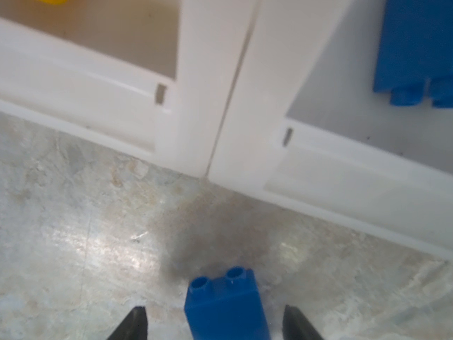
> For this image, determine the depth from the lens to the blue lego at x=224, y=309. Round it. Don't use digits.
Ten centimetres
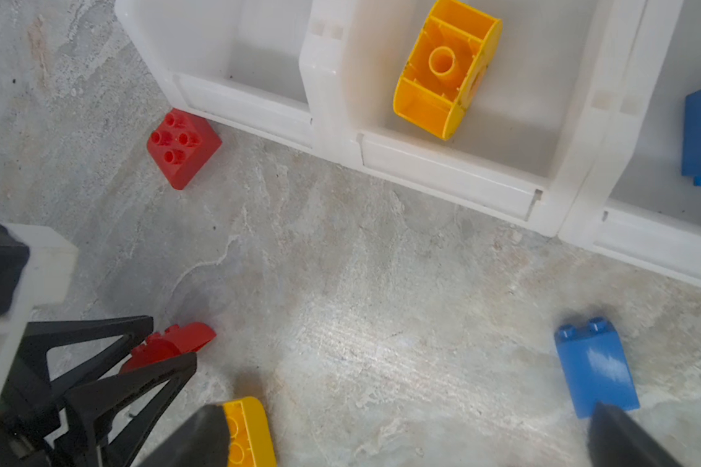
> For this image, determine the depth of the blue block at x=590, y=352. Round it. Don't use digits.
Twenty-two centimetres
